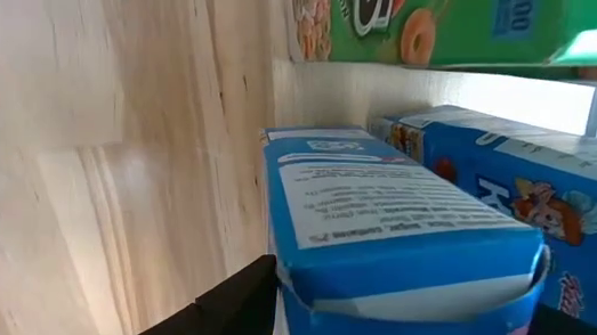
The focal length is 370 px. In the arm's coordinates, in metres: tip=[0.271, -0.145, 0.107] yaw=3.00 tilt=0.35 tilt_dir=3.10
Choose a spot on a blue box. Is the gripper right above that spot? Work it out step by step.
Blue box: at (406, 262)
Spot straight below the gripper: (268, 178)
Error right in the picture ≈ -0.012 m, ignoring height (the point only appears right of the landing spot because of the viewpoint)
Error up in the picture ≈ 0.025 m, ignoring height (the point only appears below the landing spot because of the viewpoint)
Picture right, in the arm's axes = (cos(yaw), sin(yaw)) = (cos(3.00), sin(3.00)) = (-0.990, 0.141)
Picture up, in the arm's axes = (-sin(yaw), cos(yaw)) = (-0.141, -0.990)
Move = error right × picture right + error up × picture up = -0.012 × (-0.990, 0.141) + 0.025 × (-0.141, -0.990) = (0.008, -0.026) m
Target = tip + move = (0.271, -0.145) + (0.008, -0.026) = (0.279, -0.171) m
Distance to move = √(0.008² + (-0.026)²) = 0.027 m
Lined up (within 0.02 m)? 0.027 ≥ 0.02, so no
